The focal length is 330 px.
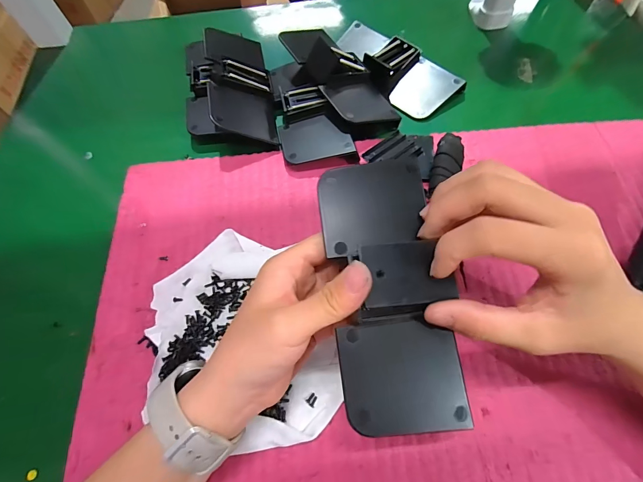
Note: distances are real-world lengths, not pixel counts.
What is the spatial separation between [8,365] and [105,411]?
0.238m

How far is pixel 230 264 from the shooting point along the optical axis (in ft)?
0.961

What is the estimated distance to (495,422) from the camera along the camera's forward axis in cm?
24.2

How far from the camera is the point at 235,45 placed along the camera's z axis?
0.400 metres

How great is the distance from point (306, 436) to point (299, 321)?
0.111 meters

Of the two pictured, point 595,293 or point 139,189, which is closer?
point 595,293

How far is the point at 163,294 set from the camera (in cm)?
28.9

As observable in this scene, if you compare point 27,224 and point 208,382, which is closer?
point 208,382

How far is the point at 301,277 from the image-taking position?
203mm

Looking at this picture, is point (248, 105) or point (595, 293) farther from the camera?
point (248, 105)

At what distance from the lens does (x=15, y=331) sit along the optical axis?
0.391 metres

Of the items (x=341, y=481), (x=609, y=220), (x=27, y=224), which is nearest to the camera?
(x=341, y=481)

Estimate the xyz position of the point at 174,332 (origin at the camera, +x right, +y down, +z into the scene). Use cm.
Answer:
(-11.9, 7.5, 27.2)

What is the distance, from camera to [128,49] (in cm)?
51.9

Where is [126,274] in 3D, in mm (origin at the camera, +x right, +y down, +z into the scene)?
(-174, 30, 298)

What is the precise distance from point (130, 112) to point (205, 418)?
53.5 cm

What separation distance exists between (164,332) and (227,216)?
0.117m

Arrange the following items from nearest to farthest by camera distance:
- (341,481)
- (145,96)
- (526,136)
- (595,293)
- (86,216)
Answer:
(595,293) < (341,481) < (526,136) < (86,216) < (145,96)

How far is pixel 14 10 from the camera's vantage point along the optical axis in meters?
0.408

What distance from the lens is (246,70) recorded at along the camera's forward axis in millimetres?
368

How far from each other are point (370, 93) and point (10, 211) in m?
0.439

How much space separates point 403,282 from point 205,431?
0.138 metres

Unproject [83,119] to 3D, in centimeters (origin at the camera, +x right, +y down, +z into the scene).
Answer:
(-34.4, -17.6, 48.4)
